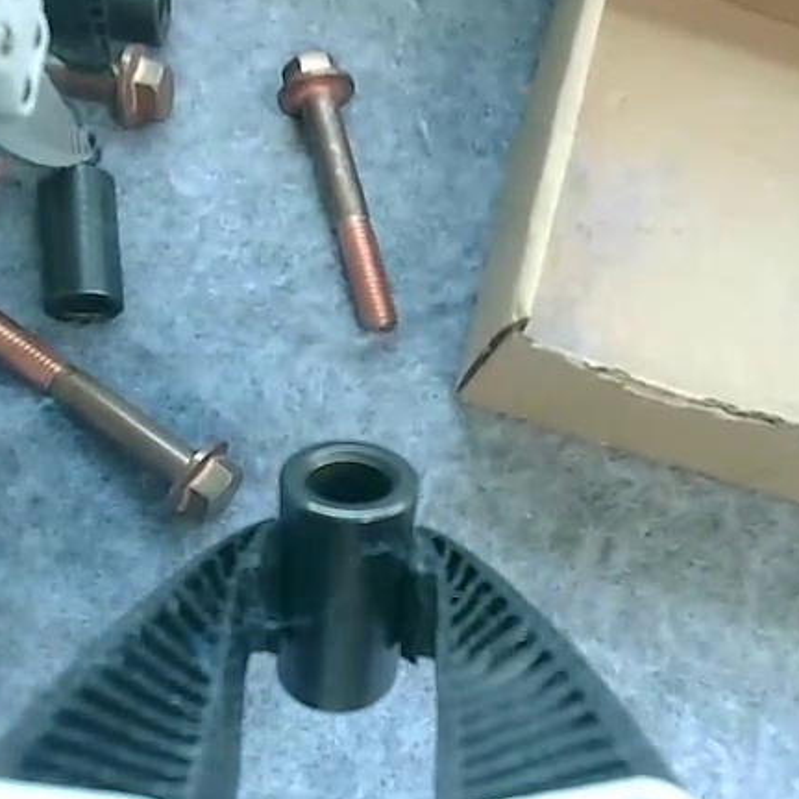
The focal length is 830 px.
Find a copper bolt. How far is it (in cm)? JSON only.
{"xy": [313, 95], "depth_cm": 21.7}
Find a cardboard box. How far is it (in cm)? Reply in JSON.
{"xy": [720, 293], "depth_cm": 22.8}
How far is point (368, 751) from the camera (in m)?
0.183
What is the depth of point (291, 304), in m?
0.211
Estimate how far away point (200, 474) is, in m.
0.183
